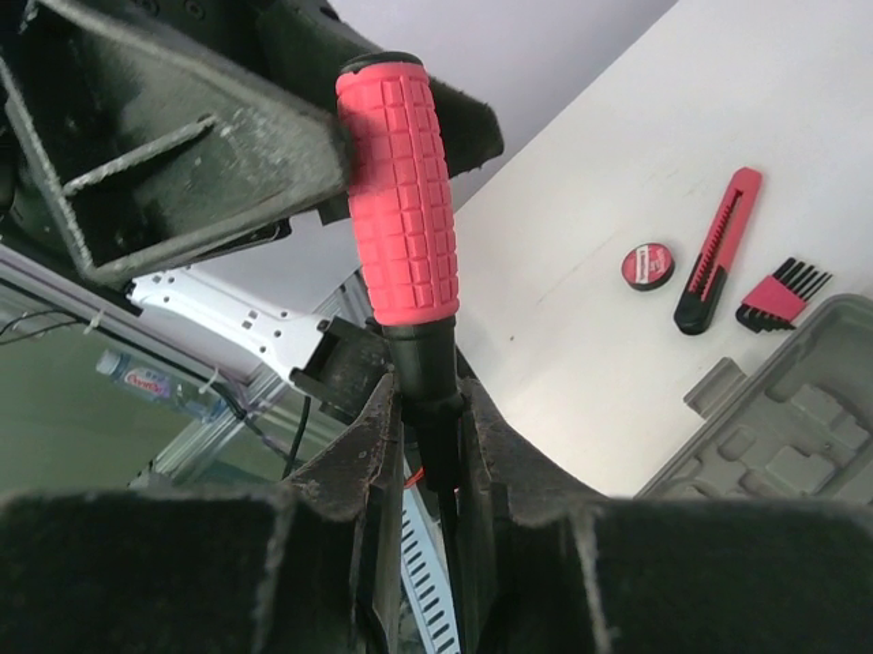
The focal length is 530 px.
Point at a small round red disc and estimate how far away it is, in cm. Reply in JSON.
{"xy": [647, 266], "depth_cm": 45.4}
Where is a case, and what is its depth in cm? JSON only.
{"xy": [805, 423], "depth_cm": 32.4}
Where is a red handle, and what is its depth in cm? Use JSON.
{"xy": [400, 205], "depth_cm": 10.7}
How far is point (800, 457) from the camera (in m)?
0.312
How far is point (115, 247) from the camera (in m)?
0.134
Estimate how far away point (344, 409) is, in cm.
41.8
